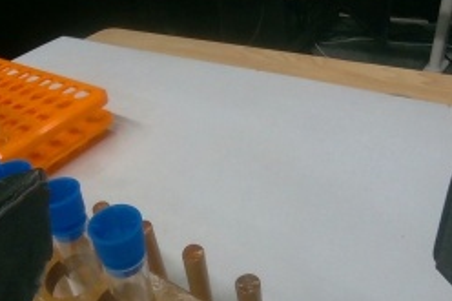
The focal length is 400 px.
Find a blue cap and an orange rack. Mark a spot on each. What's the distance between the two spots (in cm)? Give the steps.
Blue cap: pixel (115, 228), depth ≈ 12.0 cm
Orange rack: pixel (53, 117), depth ≈ 35.0 cm
Gap across the image ≈ 12.0 cm
Depth gap = 35.0 − 12.0 = 23.0 cm
Distance = √(gap across the image² + depth gap²) = √(12.0² + 23.0²) = 25.9 cm
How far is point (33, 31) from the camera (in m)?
1.286
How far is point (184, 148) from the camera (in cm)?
36.3
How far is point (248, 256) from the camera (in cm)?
25.8
